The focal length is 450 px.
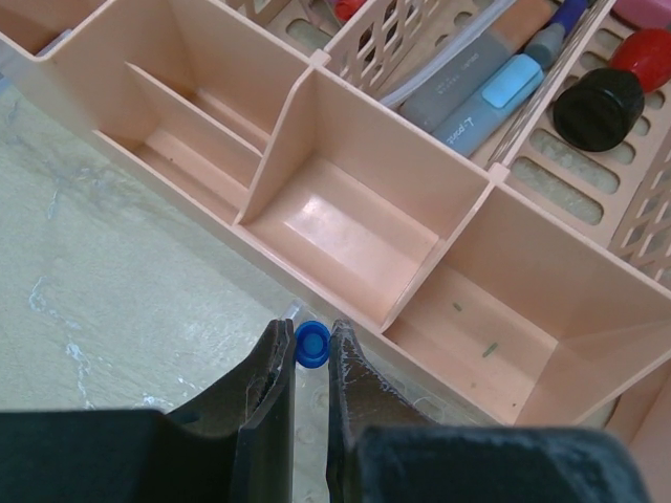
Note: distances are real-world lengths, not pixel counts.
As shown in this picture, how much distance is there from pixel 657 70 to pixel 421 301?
18.7 cm

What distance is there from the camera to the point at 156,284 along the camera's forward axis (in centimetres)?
23.1

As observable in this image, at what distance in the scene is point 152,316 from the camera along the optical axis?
0.226 meters

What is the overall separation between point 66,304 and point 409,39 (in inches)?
9.26

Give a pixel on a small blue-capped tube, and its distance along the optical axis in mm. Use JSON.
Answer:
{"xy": [310, 345], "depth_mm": 120}

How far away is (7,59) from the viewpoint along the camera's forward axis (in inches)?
7.60

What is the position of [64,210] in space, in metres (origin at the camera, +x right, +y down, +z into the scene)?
(-0.145, -0.022, 0.240)

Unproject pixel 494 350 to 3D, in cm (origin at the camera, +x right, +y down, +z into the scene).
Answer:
(8.1, 5.0, 22.8)

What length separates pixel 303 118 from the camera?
0.623 feet

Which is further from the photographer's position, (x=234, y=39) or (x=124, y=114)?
(x=124, y=114)

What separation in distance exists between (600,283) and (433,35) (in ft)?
0.616

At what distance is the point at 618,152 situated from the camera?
0.268 meters

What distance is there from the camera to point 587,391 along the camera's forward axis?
0.179 meters

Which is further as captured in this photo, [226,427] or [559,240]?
[559,240]

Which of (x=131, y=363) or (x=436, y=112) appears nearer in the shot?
(x=131, y=363)

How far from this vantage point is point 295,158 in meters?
0.211

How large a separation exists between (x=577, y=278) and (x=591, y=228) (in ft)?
0.291

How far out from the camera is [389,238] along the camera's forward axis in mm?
217
